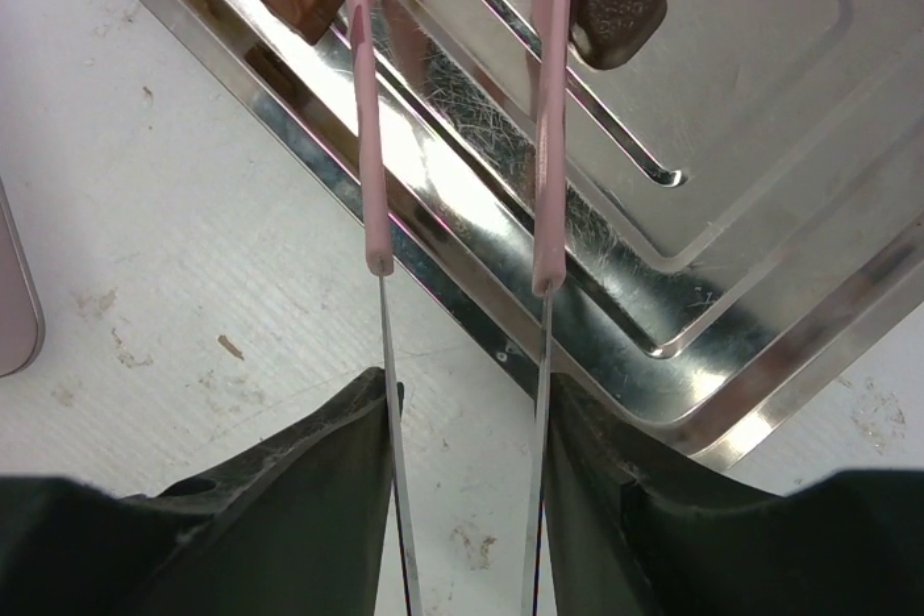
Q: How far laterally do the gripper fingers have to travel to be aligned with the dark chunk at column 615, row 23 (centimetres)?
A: 4.8 cm right
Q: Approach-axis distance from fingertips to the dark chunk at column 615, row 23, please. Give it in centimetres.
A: Around 10.6 cm
